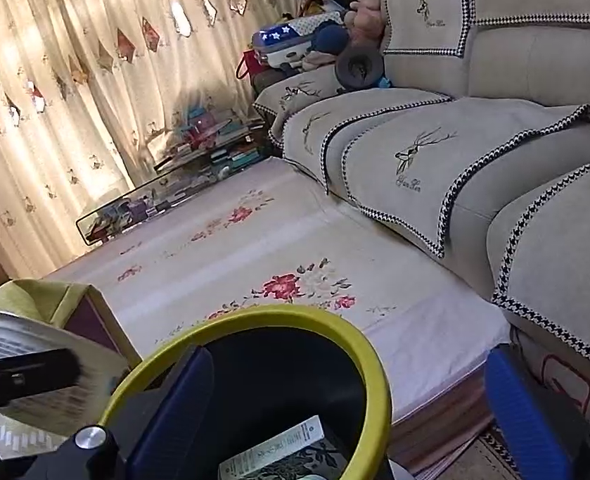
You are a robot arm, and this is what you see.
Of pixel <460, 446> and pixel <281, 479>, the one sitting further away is pixel <460, 446>.
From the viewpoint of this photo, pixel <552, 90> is one hundred five centimetres away.
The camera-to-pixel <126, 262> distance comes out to two hundred one centimetres.
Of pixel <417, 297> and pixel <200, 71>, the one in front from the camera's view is pixel <417, 297>.
